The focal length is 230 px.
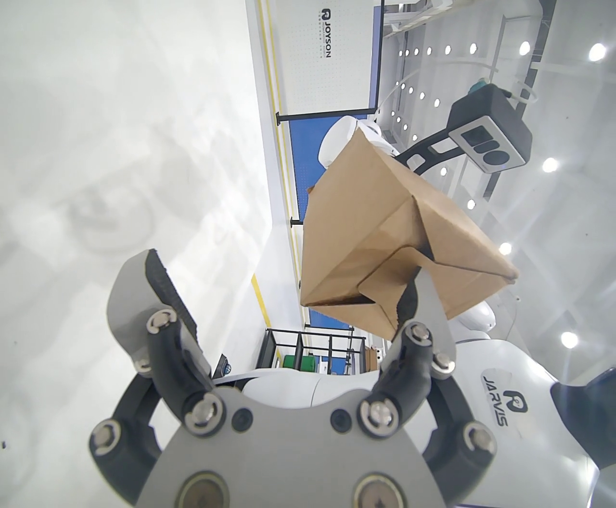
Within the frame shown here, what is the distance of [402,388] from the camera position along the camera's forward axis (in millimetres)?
65

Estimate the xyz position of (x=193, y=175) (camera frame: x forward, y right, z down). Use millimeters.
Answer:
(307, -136, -112)

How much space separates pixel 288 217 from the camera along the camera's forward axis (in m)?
3.540

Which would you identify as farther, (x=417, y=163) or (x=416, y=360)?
(x=417, y=163)

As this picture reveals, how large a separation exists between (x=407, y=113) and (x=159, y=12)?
7010 millimetres

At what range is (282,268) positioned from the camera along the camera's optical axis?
3.193 meters

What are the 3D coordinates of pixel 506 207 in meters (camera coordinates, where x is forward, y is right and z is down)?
(3.976, 3.841, -0.926)

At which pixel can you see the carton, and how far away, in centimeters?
(385, 225), 9.8 centimeters

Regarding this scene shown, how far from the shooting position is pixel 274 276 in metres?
2.838

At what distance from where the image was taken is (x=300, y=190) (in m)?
3.334

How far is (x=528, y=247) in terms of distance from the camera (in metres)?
3.556

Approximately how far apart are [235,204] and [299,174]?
9.574 ft

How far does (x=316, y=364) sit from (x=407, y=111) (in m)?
6.236

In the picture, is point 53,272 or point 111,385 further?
point 111,385

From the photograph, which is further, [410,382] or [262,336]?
[262,336]

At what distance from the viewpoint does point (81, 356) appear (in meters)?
0.168

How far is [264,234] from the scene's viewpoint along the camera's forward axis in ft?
2.144

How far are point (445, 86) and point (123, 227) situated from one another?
21.040ft
